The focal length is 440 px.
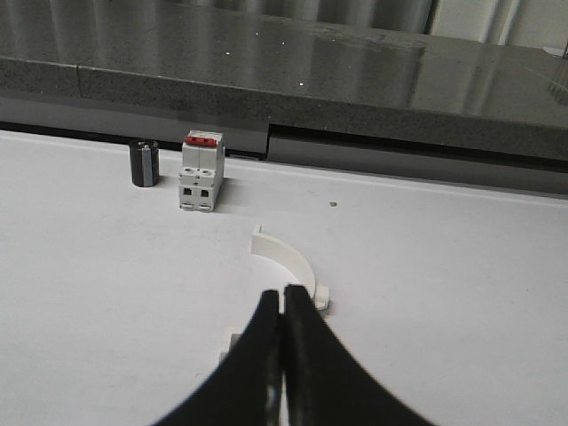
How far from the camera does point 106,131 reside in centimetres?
57.0

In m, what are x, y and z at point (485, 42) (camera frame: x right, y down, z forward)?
(0.477, -0.374, 1.028)

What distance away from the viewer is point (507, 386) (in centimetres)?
30.9

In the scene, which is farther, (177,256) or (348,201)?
(348,201)

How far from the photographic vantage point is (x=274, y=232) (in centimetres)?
44.0

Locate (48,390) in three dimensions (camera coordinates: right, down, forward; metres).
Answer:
(-0.142, 0.114, 0.268)

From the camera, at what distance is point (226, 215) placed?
45.7cm

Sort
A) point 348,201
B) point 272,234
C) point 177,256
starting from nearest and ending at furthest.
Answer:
point 177,256 → point 272,234 → point 348,201

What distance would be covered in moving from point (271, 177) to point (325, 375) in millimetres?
472

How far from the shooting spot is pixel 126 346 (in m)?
0.303

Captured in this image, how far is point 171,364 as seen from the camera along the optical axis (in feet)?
0.964

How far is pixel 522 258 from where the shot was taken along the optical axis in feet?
1.472

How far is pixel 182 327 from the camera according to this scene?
0.321 m

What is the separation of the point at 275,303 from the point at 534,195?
0.575 metres

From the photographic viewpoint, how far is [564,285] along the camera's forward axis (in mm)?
418

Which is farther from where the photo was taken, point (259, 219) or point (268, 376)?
point (259, 219)

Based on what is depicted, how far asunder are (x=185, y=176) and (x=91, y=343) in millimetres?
186

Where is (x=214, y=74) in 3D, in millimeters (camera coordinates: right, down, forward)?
(-84, -160, 549)

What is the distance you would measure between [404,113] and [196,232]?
276 millimetres

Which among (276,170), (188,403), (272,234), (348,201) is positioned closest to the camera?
(188,403)

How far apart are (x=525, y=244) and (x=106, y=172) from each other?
0.471 m

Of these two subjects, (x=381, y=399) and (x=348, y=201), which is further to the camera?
(x=348, y=201)

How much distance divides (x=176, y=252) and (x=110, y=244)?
0.059m
